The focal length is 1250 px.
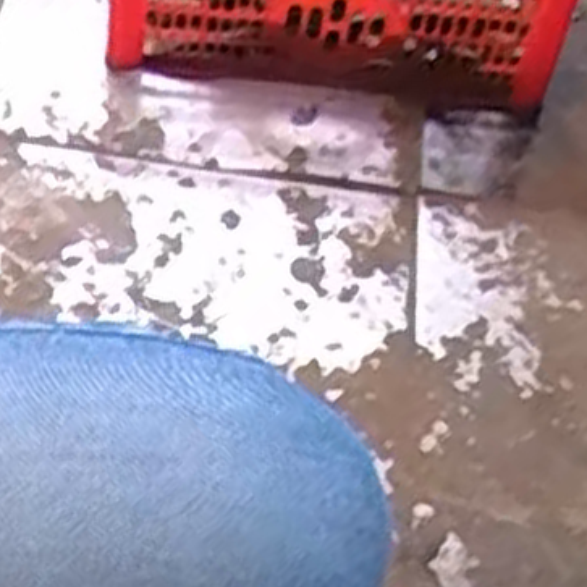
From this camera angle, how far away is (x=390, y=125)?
1.072 meters

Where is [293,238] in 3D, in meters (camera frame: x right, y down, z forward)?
(0.000, -0.044, 1.009)

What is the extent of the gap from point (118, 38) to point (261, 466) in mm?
786

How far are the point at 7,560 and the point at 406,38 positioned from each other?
81.8cm

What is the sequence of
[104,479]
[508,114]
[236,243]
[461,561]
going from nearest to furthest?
[104,479]
[461,561]
[236,243]
[508,114]

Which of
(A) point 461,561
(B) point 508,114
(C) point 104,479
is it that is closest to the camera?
(C) point 104,479

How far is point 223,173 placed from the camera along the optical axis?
40.35 inches

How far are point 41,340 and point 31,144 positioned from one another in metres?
0.702

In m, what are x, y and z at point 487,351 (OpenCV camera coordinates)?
(0.146, 0.044, 0.973)

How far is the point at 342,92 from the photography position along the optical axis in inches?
42.53

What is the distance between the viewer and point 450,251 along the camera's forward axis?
103.0 centimetres

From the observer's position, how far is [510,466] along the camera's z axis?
0.927 meters

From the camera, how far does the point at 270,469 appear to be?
0.322m

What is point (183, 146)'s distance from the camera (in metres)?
1.044

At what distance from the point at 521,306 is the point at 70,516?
0.743m

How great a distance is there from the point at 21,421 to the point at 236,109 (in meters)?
0.785

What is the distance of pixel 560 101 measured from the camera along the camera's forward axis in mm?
1125

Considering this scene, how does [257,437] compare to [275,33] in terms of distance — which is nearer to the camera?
[257,437]

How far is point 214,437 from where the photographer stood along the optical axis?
32.1 centimetres

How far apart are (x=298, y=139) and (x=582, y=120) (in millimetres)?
253

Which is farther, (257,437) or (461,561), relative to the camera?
(461,561)

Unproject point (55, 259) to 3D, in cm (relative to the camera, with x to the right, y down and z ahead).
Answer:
(-18.5, -2.7, 96.3)

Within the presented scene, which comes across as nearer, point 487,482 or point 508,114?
point 487,482
